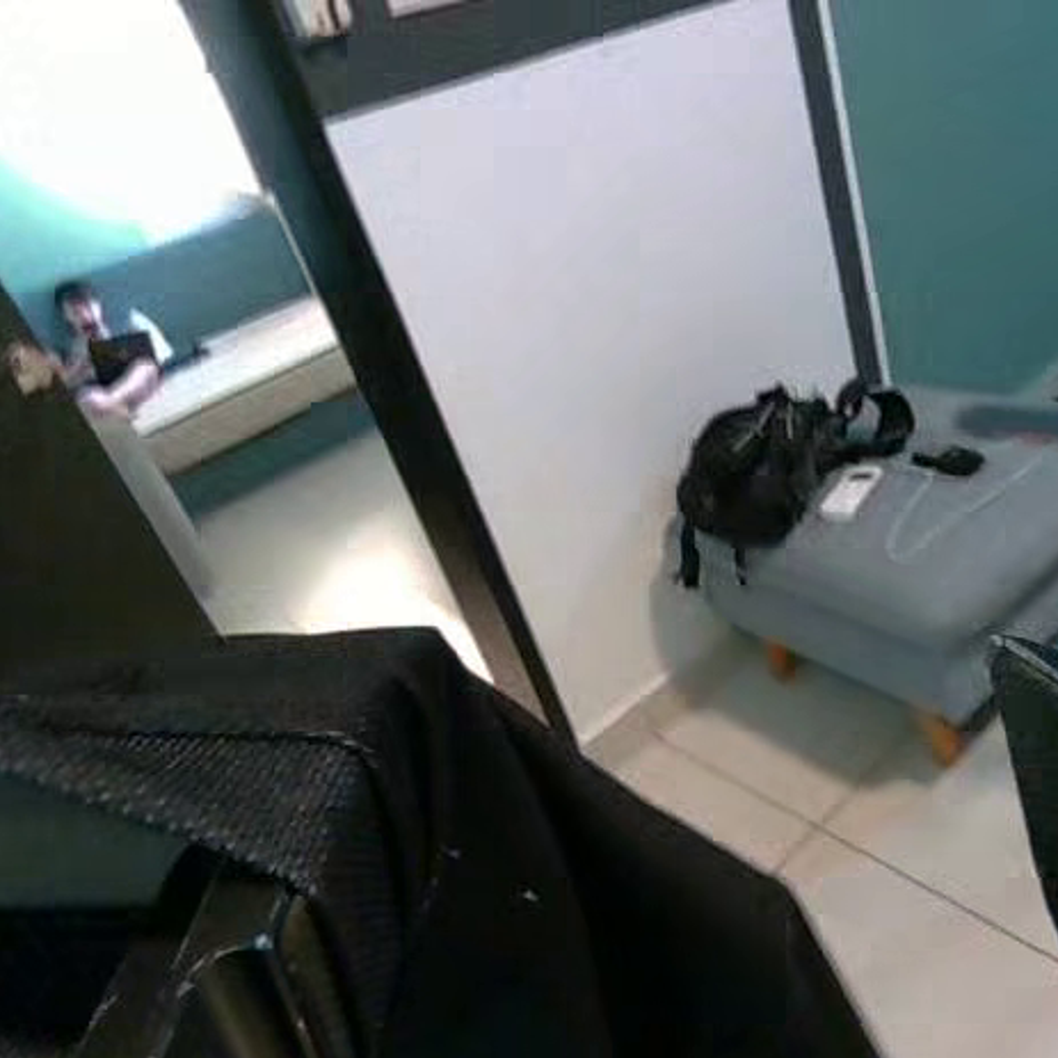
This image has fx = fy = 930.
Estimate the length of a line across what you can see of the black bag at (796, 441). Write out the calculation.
Actual span ~ 34.0 cm
Edge pixels: (679, 540), (865, 385)
Span in the image = sqrt((865 - 679)**2 + (540 - 385)**2) = 242 px
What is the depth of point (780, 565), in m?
1.146
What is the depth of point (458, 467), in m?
1.111
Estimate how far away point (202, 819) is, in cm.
6.9
